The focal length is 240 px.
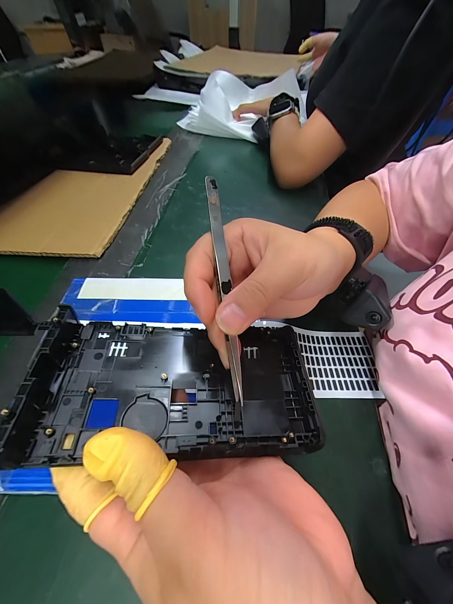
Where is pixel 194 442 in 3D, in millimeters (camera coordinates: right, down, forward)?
(-16, 69, 117)

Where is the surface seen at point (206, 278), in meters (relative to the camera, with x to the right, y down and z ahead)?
(-0.011, -0.013, 0.130)

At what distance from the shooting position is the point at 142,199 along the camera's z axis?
0.384m

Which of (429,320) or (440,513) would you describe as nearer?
(440,513)

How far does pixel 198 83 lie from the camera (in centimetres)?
72.3

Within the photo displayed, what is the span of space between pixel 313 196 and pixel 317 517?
0.439 meters

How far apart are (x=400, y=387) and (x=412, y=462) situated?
0.045 meters

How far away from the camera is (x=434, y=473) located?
0.426 feet

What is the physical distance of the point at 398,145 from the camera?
40.5cm

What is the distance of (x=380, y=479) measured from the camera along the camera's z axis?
0.555 ft

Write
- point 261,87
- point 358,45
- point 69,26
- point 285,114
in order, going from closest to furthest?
point 358,45, point 285,114, point 261,87, point 69,26

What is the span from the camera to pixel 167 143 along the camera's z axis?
1.662 feet

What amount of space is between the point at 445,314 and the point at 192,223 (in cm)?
30.1

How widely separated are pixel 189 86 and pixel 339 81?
0.571m

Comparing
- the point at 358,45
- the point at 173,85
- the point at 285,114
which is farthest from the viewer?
the point at 173,85

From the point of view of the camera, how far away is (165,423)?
121 mm

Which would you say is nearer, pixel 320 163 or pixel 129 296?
pixel 129 296

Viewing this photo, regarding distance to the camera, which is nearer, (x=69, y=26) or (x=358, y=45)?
(x=358, y=45)

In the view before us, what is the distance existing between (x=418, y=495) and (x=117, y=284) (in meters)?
0.295

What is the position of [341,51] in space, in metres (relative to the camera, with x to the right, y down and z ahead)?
(0.192, -0.416, 0.397)

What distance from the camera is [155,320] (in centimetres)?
23.4

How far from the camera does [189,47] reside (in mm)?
824

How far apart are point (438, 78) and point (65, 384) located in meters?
0.561
